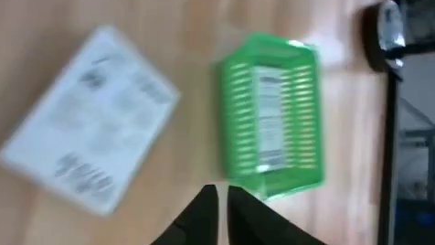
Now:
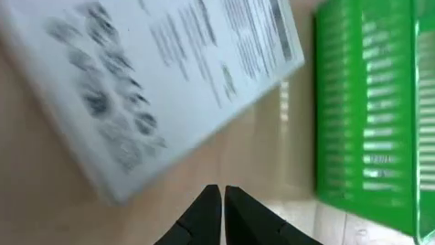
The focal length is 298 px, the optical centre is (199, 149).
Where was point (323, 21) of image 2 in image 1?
[222, 72]
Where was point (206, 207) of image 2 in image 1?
on the gripper
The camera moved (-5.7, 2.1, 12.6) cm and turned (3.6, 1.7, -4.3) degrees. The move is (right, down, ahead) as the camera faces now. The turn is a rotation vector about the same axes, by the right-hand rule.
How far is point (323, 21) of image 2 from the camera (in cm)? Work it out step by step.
Same point in image 1: (222, 72)
Lens distortion: small
Corrected for the turn = (222, 72) rotated by (-3.6, -1.7, 4.3) degrees = (218, 93)
Parallax in x = 218 - 323 = -105 px
Pixels from centre = 218 - 199 = 19 px
Depth = (focal length · move right - pixels from centre · move ahead) / parallax = (298 · (-5.7) - 19 · 12.6) / (-105) = (-1698.6 - 239.4) / (-105) = -1938 / (-105) = 18.5 cm
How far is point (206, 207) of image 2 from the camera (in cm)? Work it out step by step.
Same point in image 1: it moves with the camera, so can't triangulate
Estimated depth ≈ 8.5 cm
